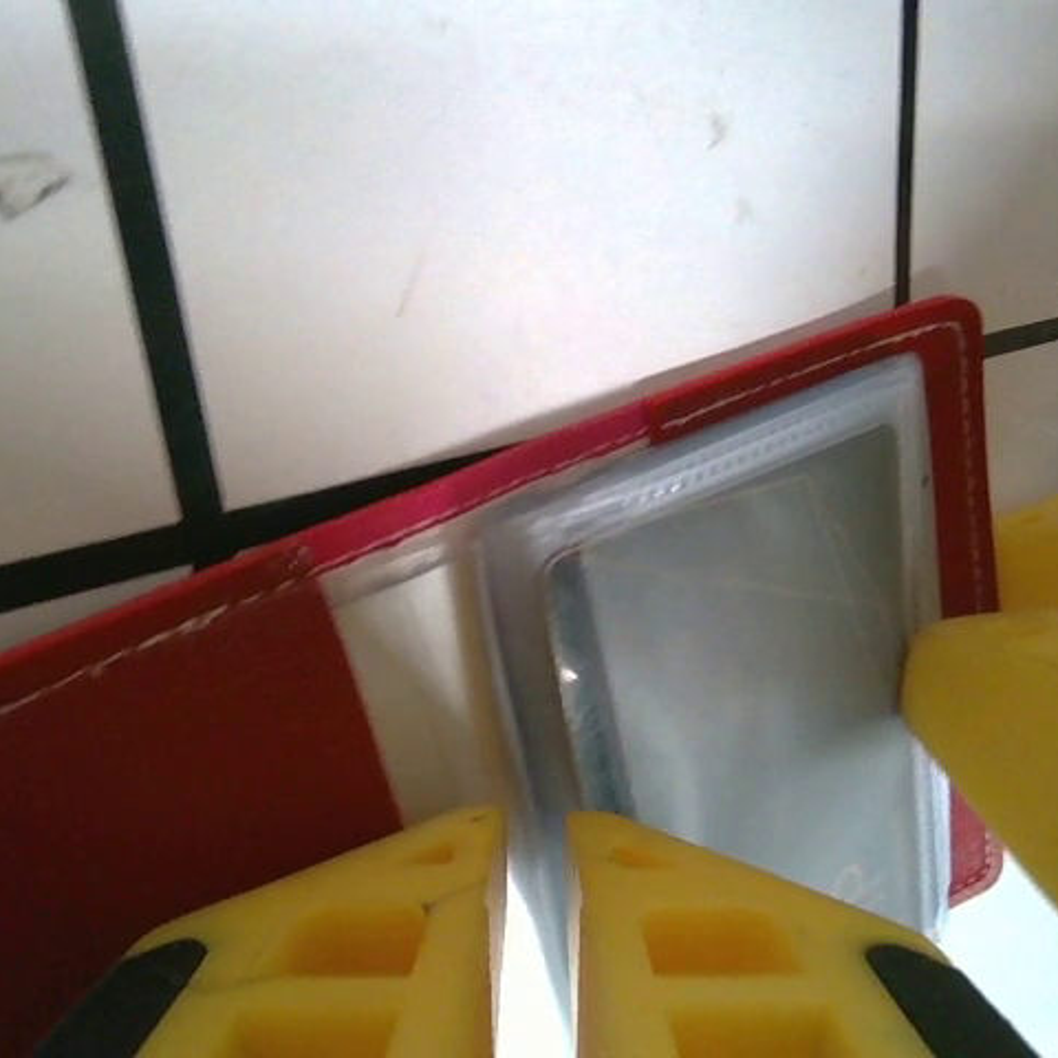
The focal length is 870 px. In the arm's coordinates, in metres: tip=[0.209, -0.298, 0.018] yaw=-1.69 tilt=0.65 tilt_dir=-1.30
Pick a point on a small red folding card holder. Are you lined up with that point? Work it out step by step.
Small red folding card holder: pixel (241, 726)
Going straight down, the gripper lands at: (513, 833)
Offset right in the picture ≈ -0.029 m
Offset up in the picture ≈ 0.020 m
Picture right, in the arm's axes = (cos(yaw), sin(yaw)) = (cos(-1.69), sin(-1.69)) = (-0.119, -0.993)
Picture up, in the arm's axes = (-sin(yaw), cos(yaw)) = (0.993, -0.119)
Move = offset right · picture right + offset up · picture up = -0.029 · (-0.119, -0.993) + 0.020 · (0.993, -0.119) = (0.023, 0.026) m
Target = tip + move = (0.209, -0.298) + (0.023, 0.026) = (0.232, -0.272) m
Distance to move = √(0.023² + 0.026²) = 0.035 m
Lined up (within 0.02 m)? 0.035 ≥ 0.02, so no
